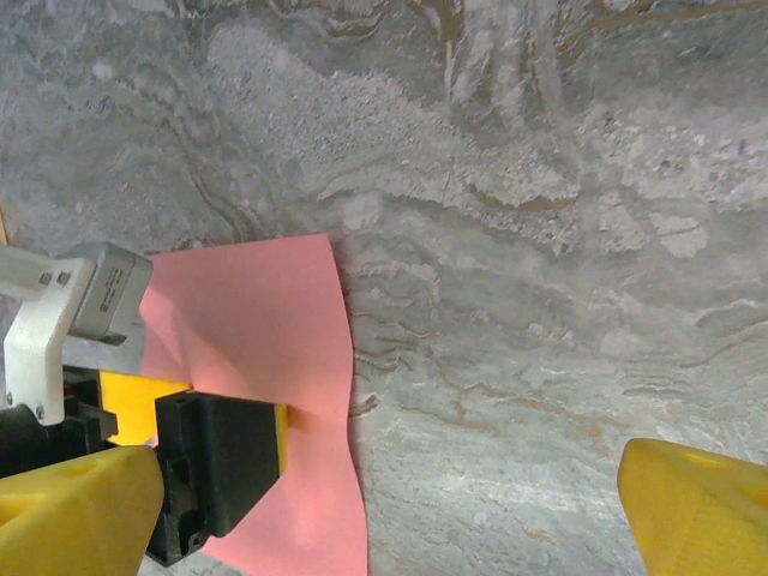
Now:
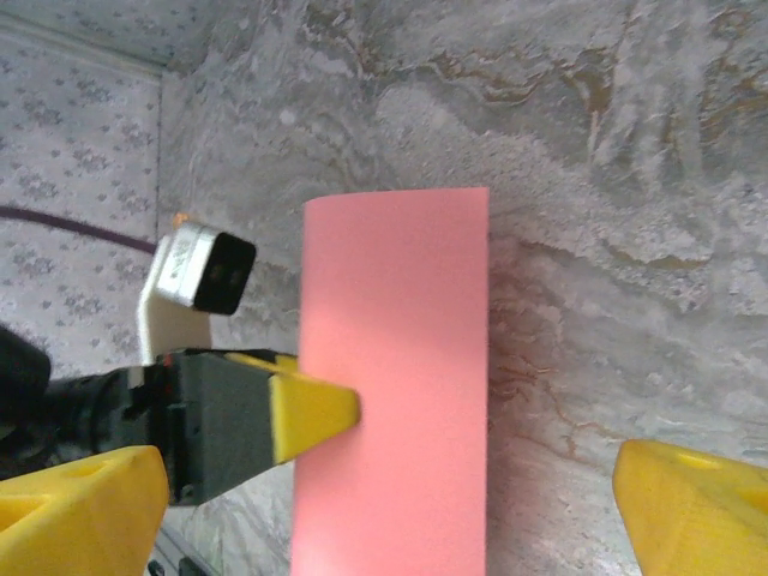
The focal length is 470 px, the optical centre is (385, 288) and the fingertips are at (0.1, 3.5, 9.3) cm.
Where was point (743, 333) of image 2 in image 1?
[615, 270]
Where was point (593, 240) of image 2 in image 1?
[460, 187]
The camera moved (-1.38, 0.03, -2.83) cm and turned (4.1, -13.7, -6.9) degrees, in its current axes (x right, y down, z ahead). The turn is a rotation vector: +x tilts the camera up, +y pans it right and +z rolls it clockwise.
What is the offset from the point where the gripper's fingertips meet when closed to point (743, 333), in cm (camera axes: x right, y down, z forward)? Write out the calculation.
Match in image 1: (615, 270)
Lens distortion: small, but there's too little parallax to triangulate reliably
Estimated depth ≈ 15.8 cm
Right of the camera ≈ 12.2 cm
Down from the camera ≈ 1.5 cm
From the fingertips = (right, down, depth) - fingertips = (12.2, 1.5, 15.8) - (0.1, 3.5, 9.3) = (12.1, -2.0, 6.5) cm
Would closing now pinch that exact spot? no
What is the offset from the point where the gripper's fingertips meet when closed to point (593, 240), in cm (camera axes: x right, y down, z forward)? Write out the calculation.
Match in image 1: (460, 187)
Lens distortion: small
Without the rotation = (460, 187) rotated by (-4.1, 13.7, 6.9) degrees = (591, 233)
Shift in y = 233 - 240 = -7 px, too small to triangulate
Estimated depth ≈ 20.1 cm
Right of the camera = (x - centre x) × depth / focal length = (593 - 385) × 20.1 / 470 = 8.9 cm
Down from the camera = (y - centre y) × depth / focal length = (240 - 288) × 20.1 / 470 = -2.1 cm
From the fingertips = (right, down, depth) - fingertips = (8.9, -2.1, 20.1) - (0.1, 3.5, 9.3) = (8.8, -5.6, 10.8) cm
Would closing now pinch that exact spot? no
